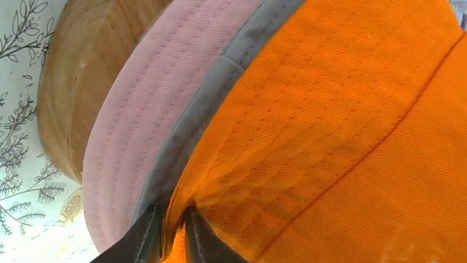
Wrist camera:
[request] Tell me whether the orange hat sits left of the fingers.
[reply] Nope.
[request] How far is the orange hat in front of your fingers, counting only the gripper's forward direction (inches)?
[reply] 0.4 inches.
